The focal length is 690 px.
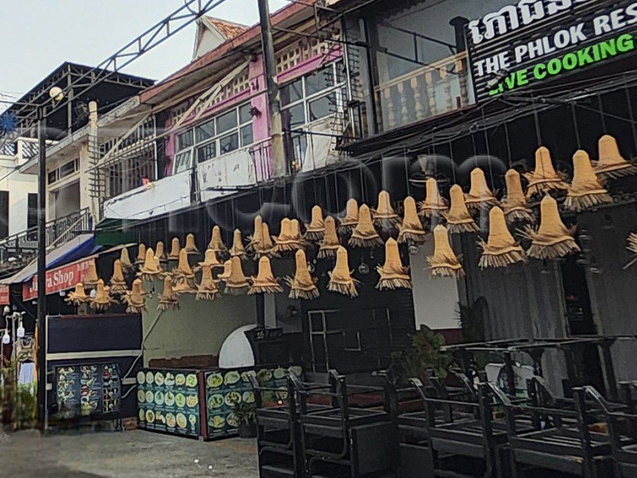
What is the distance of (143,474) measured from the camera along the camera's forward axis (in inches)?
410

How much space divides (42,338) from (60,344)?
2.24 ft

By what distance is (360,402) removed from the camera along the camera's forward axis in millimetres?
11170

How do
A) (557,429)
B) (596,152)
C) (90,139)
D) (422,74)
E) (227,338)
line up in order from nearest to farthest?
(557,429) → (596,152) → (422,74) → (227,338) → (90,139)

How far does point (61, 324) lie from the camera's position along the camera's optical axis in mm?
15324

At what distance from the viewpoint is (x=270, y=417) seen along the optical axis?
25.2 ft

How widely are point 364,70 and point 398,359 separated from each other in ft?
19.0

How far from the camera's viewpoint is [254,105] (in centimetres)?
1762

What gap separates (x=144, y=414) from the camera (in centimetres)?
1542

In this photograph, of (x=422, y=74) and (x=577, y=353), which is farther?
(x=422, y=74)

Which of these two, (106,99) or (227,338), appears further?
(106,99)

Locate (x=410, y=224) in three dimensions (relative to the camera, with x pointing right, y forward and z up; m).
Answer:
(1.06, 9.23, 0.22)

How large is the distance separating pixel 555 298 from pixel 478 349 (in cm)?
498

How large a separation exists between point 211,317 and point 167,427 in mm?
3625

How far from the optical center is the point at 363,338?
1570cm

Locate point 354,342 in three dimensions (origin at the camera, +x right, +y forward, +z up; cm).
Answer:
(57, 1568, -219)

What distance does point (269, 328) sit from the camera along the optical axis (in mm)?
15248

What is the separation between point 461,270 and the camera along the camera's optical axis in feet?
27.8

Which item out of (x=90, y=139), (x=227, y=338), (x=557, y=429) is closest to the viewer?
(x=557, y=429)

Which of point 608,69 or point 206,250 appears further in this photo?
point 206,250

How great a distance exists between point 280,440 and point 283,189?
5.18 metres

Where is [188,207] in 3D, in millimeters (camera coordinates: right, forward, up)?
(-2963, 14846, 730)

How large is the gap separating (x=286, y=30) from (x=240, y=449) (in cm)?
904
